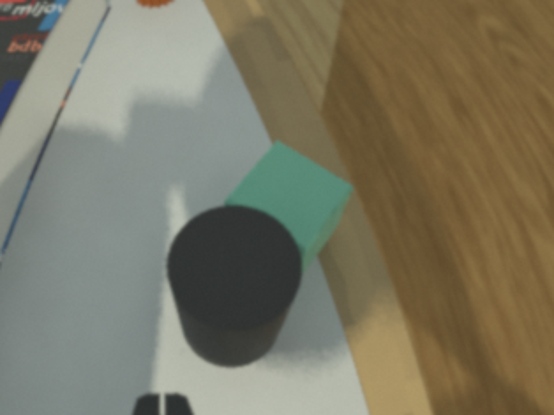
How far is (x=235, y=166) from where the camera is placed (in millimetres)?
181

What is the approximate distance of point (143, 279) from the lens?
15.4 cm

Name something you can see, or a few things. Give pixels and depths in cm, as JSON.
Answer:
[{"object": "cylinder", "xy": [233, 283], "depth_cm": 11.1}, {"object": "cube", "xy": [295, 196], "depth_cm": 14.3}]

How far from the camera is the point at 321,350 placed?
149 mm

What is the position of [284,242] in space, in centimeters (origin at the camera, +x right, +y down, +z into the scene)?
(0.2, 0.9, 11.7)

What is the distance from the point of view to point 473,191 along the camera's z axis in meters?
0.588

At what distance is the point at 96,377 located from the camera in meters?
0.135

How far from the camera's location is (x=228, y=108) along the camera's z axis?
196mm

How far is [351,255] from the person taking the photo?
0.552 feet

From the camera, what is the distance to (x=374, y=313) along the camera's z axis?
0.158 metres

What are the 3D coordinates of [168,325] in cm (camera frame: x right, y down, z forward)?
(-3.5, 3.8, 14.7)

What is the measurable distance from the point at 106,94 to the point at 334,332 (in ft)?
0.448
